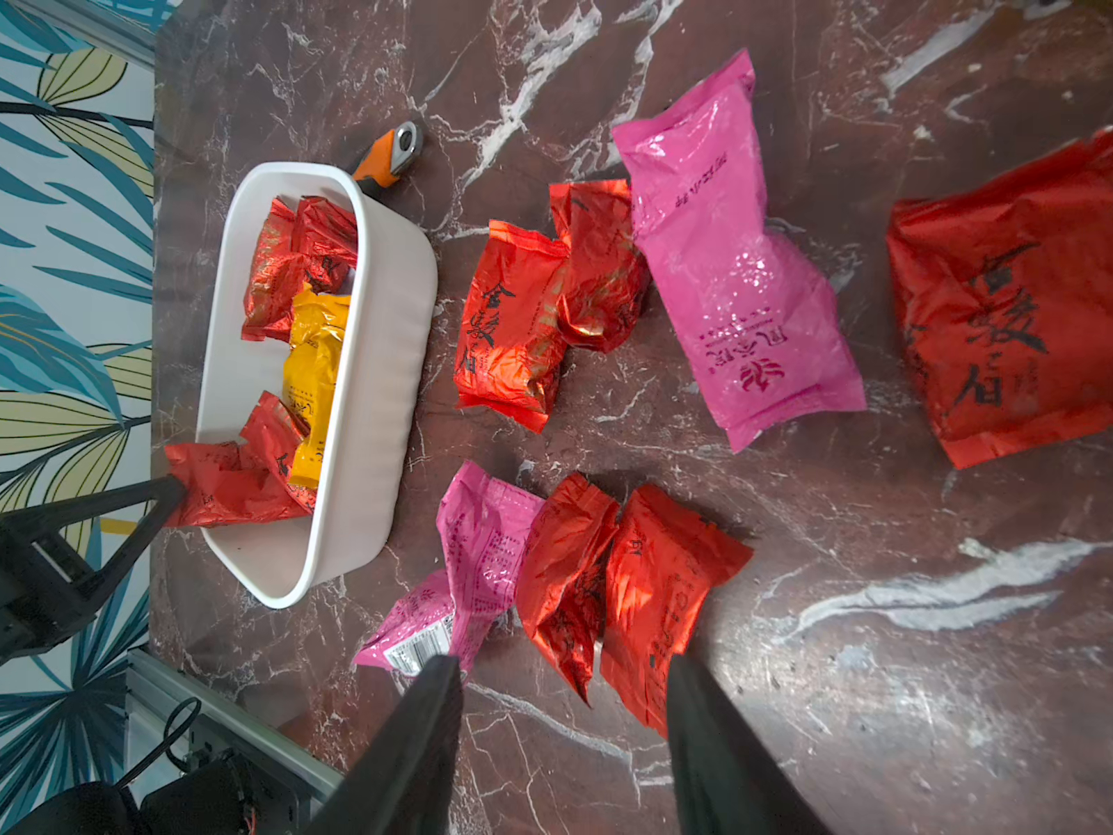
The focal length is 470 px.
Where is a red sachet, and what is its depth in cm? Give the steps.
Pixel: (1037, 282)
Edge pixels: (1017, 168), (1087, 434)
Size in the image = sqrt((1087 - 1017)^2 + (434 - 168)^2) = 275 px
True size ≈ 7.8 cm
Distance from the camera = focal length * true size / size in the image = 470 * 7.8 / 275 = 13.3 cm
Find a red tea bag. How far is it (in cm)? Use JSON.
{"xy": [559, 586], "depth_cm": 19.5}
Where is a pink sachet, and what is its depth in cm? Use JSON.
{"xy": [749, 300], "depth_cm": 16.3}
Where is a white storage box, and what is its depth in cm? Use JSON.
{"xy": [281, 558], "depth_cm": 32.8}
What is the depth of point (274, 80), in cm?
42.0
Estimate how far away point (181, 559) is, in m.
0.512
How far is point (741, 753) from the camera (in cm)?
6.7
